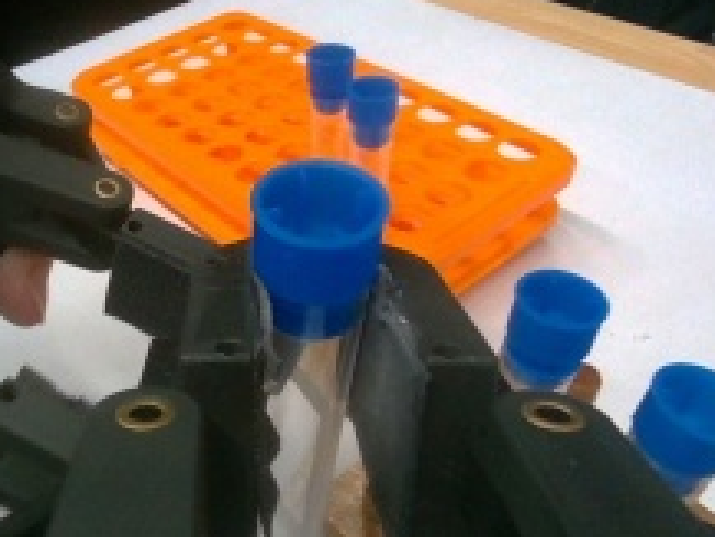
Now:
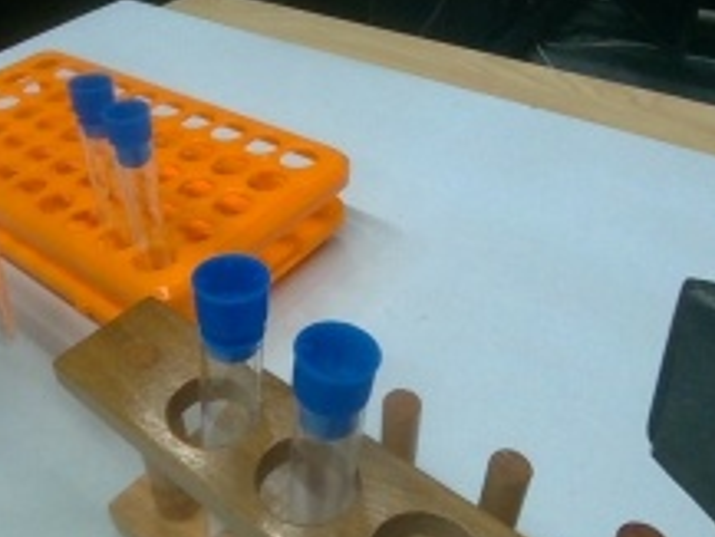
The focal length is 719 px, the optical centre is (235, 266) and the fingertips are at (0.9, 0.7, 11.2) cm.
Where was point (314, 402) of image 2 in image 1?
[672, 458]
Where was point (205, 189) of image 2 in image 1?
[414, 174]
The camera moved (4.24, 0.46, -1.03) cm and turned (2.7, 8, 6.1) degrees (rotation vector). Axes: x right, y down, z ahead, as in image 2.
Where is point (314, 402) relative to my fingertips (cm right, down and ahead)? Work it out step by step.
In image 1: (672, 458)
Lens distortion: small
Without the rotation = (672, 458) rotated by (-2.7, -8, -6.1) degrees = (567, 440)
Disparity in x = 567 - 314 = 253 px
Pixels from centre = 567 - 235 = 332 px
Depth = (focal length * move right - pixels from centre * move ahead) / disparity = (719 * 4.24 - 332 * (-1.03)) / 253 = (3048.56 - (-341.96)) / 253 = 3390.52 / 253 = 13.4 cm
Right of the camera = (x - centre x) * depth / focal length = (314 - 235) * 13.4 / 719 = 1.5 cm
Down from the camera = (y - centre y) * depth / focal length = (402 - 266) * 13.4 / 719 = 2.5 cm
Offset = (right, down, depth) - fingertips = (1.5, 2.5, 13.4) - (0.9, 0.7, 11.2) = (0.6, 1.8, 2.2) cm
Between the fingers? no
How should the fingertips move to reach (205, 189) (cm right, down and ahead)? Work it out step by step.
In image 1: (414, 174)
Lens distortion: small
Without the rotation = (414, 174) rotated by (-2.7, -8, -6.1) degrees = (301, 197)
Disparity in x = 301 - 205 = 96 px
Pixels from centre = 301 - 235 = 66 px
Depth = (focal length * move right - pixels from centre * move ahead) / disparity = (719 * 4.24 - 66 * (-1.03)) / 96 = (3048.56 - (-67.98)) / 96 = 3116.54 / 96 = 32.5 cm
Right of the camera = (x - centre x) * depth / focal length = (205 - 235) * 32.5 / 719 = -1.4 cm
Down from the camera = (y - centre y) * depth / focal length = (189 - 266) * 32.5 / 719 = -3.5 cm
Offset = (right, down, depth) - fingertips = (-1.4, -3.5, 32.5) - (0.9, 0.7, 11.2) = (-2.3, -4.2, 21.3) cm
Between the fingers? no
